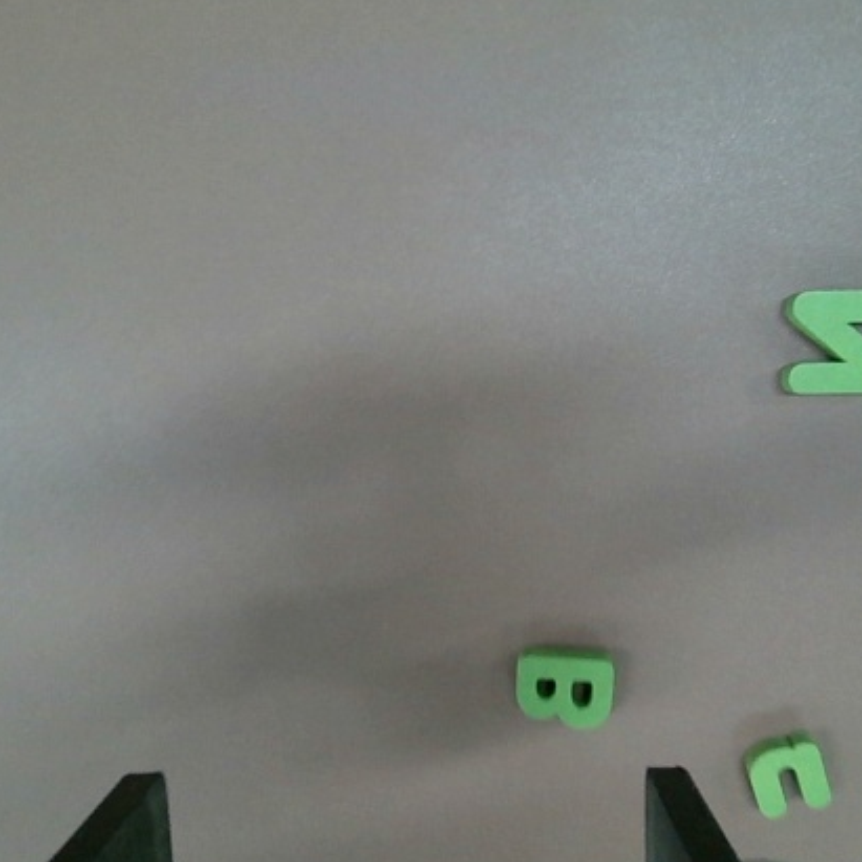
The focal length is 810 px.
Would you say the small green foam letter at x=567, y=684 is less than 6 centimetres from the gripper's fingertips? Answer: Nope
